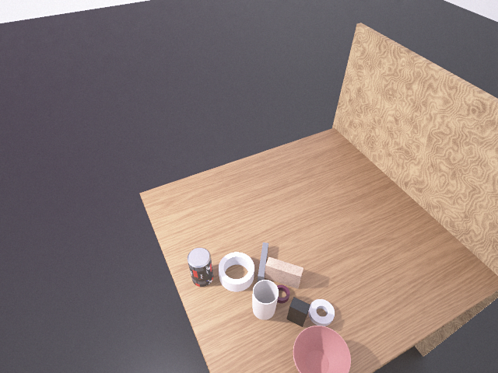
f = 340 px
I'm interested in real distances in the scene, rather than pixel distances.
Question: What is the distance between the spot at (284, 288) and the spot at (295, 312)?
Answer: 11 centimeters

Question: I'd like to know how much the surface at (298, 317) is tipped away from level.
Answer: 90 deg

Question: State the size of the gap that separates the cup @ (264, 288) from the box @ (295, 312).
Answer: 4 centimeters

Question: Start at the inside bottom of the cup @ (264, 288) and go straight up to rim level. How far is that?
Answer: 11 centimeters

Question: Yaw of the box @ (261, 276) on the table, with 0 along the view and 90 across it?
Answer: 8 deg

